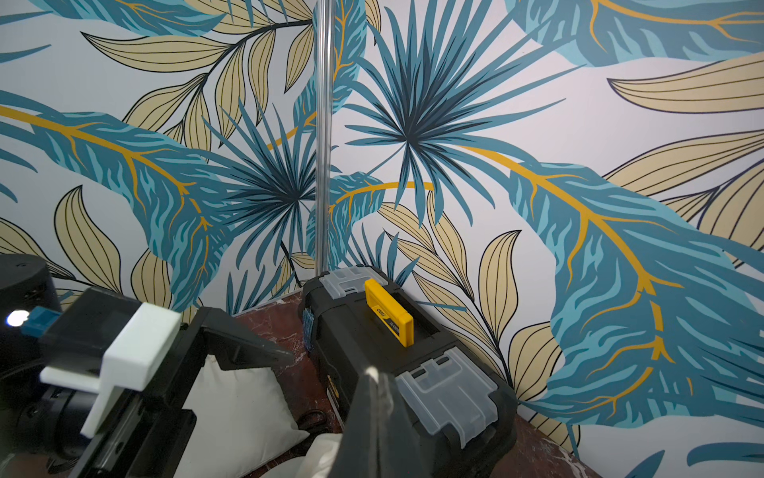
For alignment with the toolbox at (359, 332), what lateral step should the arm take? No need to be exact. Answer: 3 cm to the left
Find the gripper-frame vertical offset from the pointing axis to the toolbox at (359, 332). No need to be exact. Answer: 25 cm down
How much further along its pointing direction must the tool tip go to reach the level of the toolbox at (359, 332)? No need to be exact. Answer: 27 cm
